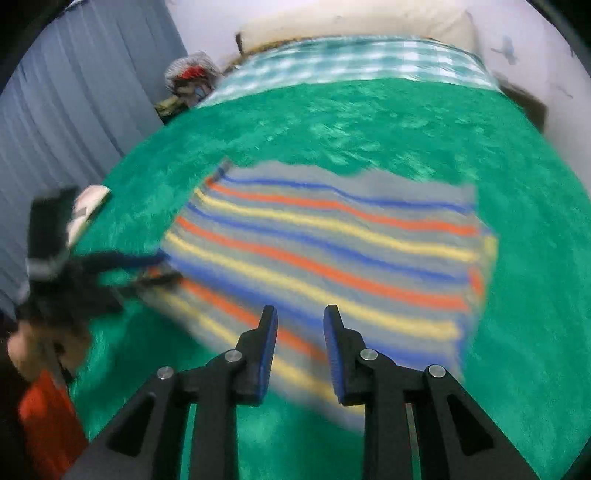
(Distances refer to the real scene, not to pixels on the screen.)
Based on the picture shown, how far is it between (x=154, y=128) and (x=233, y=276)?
2070mm

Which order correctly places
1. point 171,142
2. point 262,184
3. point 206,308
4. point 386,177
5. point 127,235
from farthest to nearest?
point 171,142 → point 127,235 → point 262,184 → point 386,177 → point 206,308

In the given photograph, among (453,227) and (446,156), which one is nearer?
(453,227)

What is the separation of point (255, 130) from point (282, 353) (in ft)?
1.577

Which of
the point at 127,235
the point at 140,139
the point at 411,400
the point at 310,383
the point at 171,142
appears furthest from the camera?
the point at 140,139

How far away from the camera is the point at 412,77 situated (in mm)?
568

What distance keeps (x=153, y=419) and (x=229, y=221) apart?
0.805 ft

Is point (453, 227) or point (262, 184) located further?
point (262, 184)

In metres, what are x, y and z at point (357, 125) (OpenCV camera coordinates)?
(0.110, -0.234, 0.364)

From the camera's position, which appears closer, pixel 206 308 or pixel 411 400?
pixel 411 400

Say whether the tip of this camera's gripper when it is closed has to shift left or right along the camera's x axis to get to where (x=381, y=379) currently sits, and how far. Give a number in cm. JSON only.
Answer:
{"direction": "right", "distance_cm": 2.7}

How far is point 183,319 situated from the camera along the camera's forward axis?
8.01 inches

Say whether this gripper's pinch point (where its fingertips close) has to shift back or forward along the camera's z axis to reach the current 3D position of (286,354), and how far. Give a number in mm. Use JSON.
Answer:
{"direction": "forward", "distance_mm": 33}

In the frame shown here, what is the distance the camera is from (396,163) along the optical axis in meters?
0.265

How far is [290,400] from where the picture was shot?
13.9 centimetres

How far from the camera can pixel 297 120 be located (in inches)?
17.68

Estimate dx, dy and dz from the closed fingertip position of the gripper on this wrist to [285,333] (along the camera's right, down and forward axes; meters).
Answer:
(-0.010, 0.028, 0.043)

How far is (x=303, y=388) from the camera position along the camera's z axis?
14.4 cm

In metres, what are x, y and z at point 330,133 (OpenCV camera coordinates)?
(0.060, -0.212, 0.364)

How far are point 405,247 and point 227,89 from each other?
1475 millimetres

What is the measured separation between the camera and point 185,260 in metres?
0.252

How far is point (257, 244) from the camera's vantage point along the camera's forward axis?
236 millimetres

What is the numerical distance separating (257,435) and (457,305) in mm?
179

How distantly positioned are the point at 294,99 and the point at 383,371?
72.6cm

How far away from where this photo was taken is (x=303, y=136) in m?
0.382

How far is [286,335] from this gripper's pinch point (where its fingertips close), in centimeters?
5.2

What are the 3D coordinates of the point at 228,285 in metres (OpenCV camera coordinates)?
(-0.067, 0.032, 0.215)
